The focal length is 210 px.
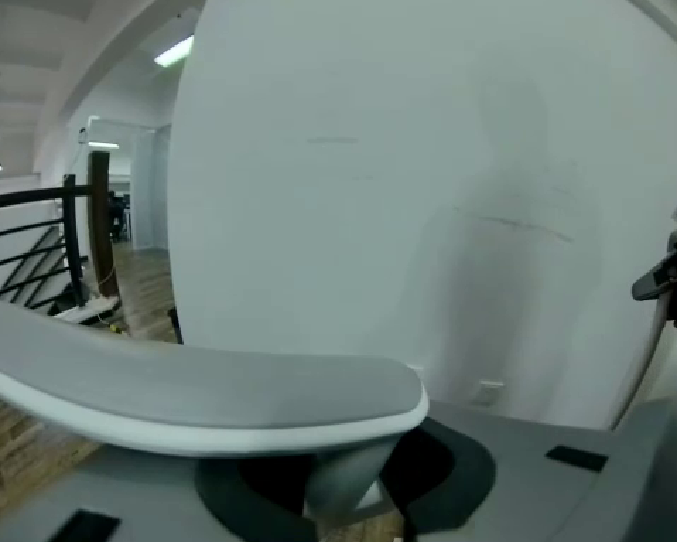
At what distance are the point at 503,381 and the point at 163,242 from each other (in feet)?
15.919

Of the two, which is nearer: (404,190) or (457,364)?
(404,190)

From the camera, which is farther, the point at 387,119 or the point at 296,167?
the point at 296,167

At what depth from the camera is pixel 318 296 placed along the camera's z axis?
2.107 ft

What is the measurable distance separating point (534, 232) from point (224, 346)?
45.58 inches

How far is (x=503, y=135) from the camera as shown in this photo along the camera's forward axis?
40.7cm

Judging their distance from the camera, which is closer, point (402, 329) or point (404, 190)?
point (404, 190)

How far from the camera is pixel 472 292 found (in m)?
0.512

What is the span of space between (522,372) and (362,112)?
2.945 feet

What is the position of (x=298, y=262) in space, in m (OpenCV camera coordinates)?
(-0.119, -0.026, 0.635)

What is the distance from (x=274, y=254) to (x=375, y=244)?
1.016 feet

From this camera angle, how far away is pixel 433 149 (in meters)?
0.468

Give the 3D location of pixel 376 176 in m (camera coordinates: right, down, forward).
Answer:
(0.097, -0.244, 0.522)

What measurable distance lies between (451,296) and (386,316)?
7.45 inches

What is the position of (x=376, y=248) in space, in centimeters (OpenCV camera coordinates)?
(10.2, -6.1, 56.3)

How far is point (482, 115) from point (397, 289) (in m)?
0.511

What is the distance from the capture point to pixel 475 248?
49.0 cm

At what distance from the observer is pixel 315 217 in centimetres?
59.0

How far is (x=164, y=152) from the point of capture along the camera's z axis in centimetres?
294.2

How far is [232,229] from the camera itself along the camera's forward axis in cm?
67.7

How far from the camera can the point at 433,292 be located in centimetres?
54.3
